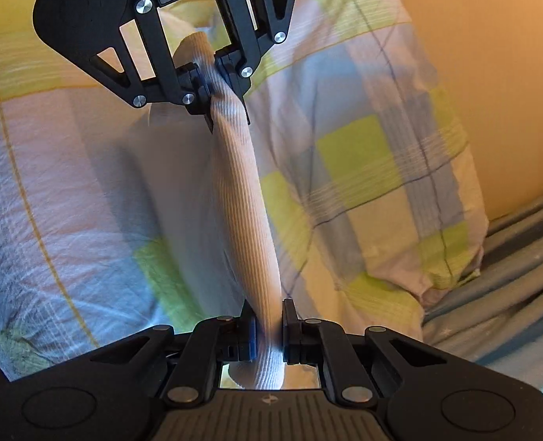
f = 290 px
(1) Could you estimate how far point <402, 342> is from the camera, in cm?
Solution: It's about 7.7 centimetres away.
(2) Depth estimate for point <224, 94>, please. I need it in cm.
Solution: 13.5 centimetres from the camera.
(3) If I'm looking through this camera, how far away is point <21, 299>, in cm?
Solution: I'd say 14.0 centimetres.
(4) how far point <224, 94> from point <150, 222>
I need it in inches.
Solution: Roughly 5.7 inches.
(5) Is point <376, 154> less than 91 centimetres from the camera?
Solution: Yes
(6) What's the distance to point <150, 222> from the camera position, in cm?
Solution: That's 23.7 centimetres.
